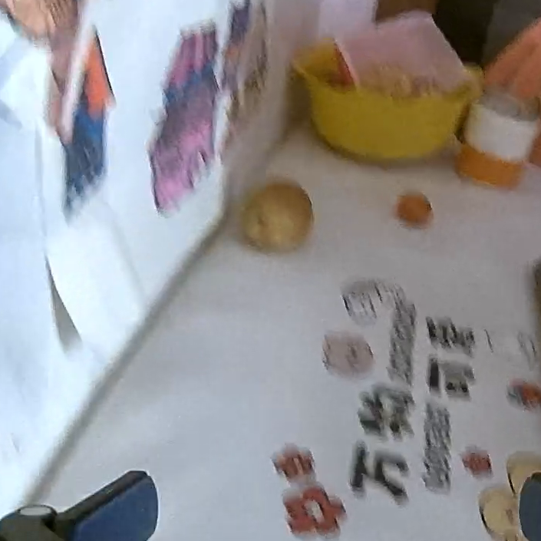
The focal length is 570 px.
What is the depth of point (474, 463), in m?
0.324
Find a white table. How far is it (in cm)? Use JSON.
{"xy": [219, 421], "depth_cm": 31.3}
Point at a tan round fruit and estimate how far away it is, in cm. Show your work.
Location: (278, 214)
Edge pixels: (239, 215), (313, 215)
Size in pixels = 313 - 239 = 74 px
True size: about 5.8 cm
Distance from the camera = focal length * true size / size in pixels = 570 * 5.8 / 74 = 44.7 cm
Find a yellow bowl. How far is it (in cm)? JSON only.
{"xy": [388, 113], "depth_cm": 54.1}
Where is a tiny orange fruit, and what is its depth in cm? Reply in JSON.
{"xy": [415, 209], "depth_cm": 51.8}
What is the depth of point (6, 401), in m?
0.213
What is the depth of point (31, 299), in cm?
21.9
